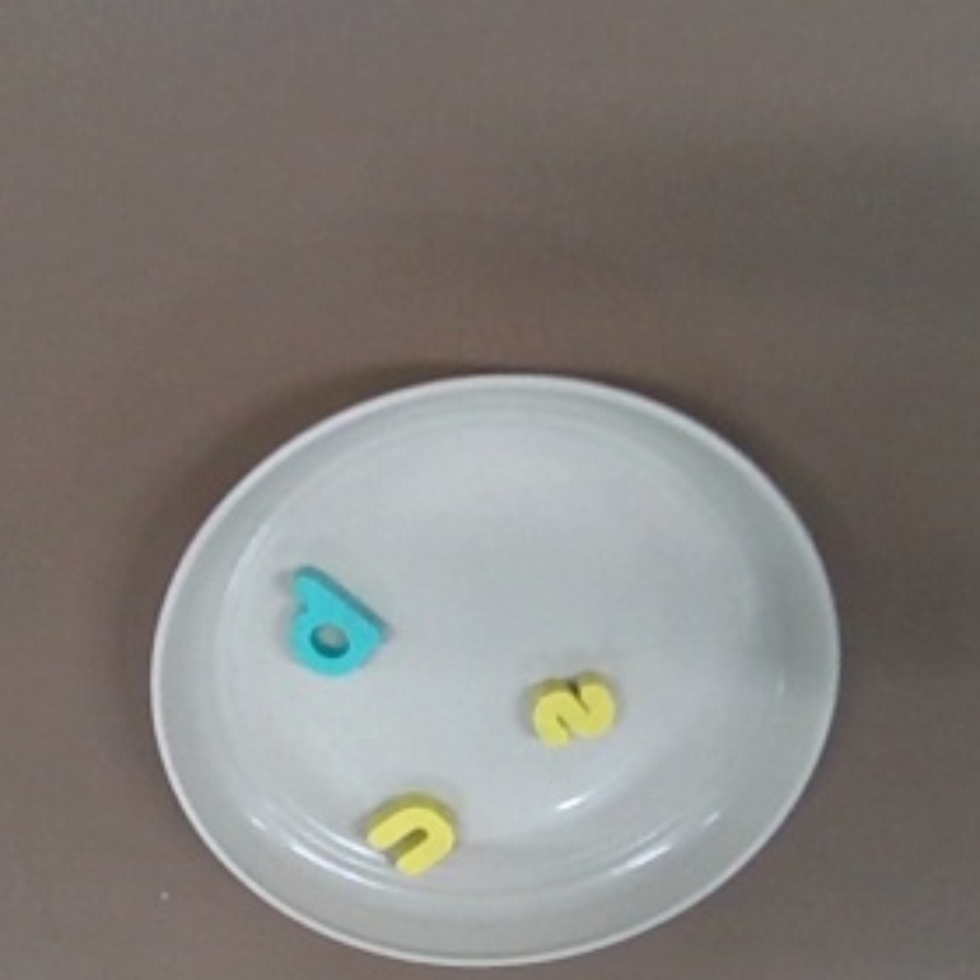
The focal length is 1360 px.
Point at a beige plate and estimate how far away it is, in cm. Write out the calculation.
Position in the image: (491, 670)
Opposite edges: (152, 670), (841, 670)
Size in pixels = 841 − 152 = 689 px
True size ≈ 19.8 cm
Depth = focal length × true size ÷ size in pixels = 1360 × 19.8 ÷ 689 = 39.1 cm
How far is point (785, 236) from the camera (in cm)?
35.0
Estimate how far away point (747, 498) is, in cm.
36.8
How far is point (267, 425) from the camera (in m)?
0.38
